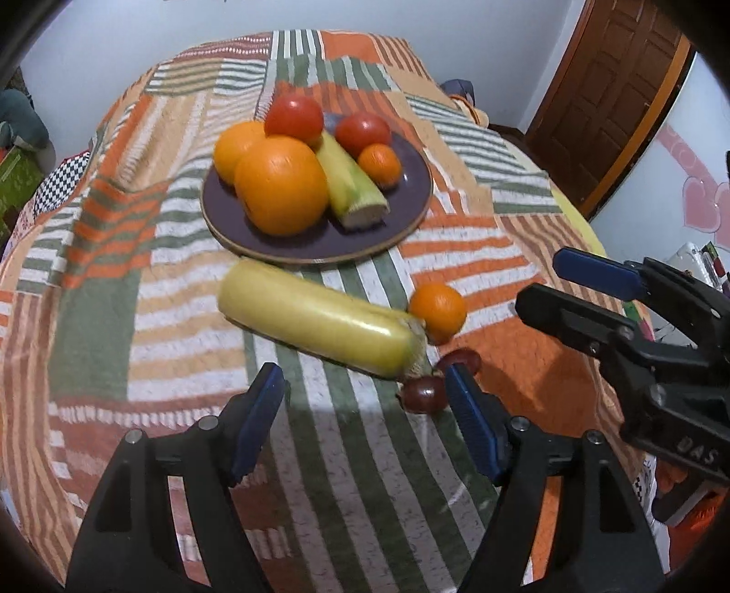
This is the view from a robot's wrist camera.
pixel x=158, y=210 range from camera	18.2cm
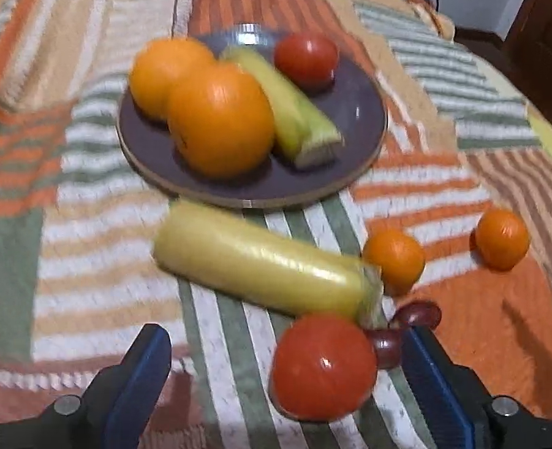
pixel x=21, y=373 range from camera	14.4cm
